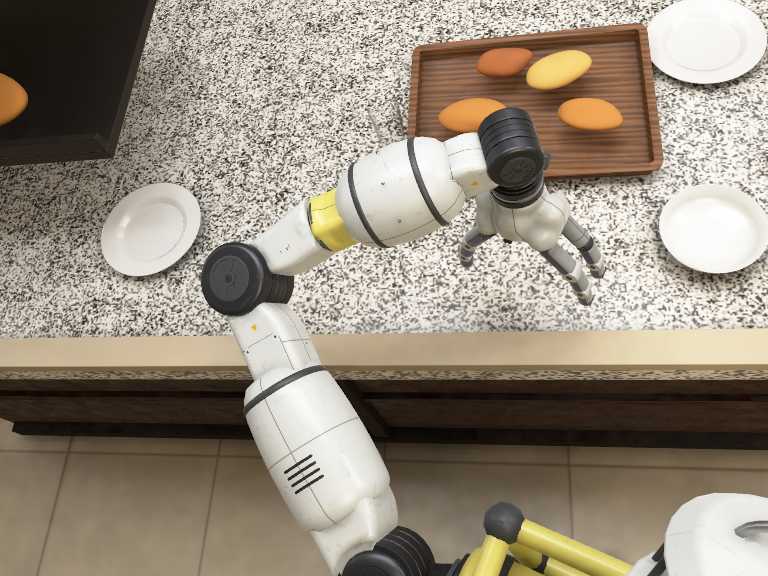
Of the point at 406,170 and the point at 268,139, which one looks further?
the point at 268,139

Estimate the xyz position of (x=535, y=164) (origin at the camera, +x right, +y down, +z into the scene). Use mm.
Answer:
(214, -174, 975)

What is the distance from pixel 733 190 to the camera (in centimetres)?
137.9

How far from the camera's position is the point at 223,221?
166.1 centimetres

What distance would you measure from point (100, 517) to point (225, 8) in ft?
5.772

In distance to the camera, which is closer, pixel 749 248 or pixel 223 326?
pixel 749 248

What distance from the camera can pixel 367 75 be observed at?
176.7 centimetres

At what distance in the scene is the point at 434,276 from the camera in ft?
4.872

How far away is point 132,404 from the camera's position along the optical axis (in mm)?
2252

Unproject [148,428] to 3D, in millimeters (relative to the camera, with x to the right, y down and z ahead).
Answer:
(-844, 504, 2477)

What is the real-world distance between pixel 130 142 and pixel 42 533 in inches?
59.13

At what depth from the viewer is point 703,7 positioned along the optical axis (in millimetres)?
1623

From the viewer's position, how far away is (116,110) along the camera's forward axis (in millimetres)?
1417

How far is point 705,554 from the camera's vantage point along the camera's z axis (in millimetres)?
536

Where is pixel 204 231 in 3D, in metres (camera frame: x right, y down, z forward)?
(-0.431, -0.136, 1.660)

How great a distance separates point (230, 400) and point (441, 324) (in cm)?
87.9

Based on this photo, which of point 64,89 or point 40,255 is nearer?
point 64,89

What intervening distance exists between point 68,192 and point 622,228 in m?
1.375

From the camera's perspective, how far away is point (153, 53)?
1964 millimetres

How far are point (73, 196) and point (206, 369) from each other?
0.664 meters

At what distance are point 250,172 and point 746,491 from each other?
170.6 cm

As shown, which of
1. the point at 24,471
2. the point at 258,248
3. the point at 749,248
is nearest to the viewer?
the point at 258,248

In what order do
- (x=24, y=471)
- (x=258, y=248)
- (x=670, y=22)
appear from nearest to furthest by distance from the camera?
(x=258, y=248)
(x=670, y=22)
(x=24, y=471)
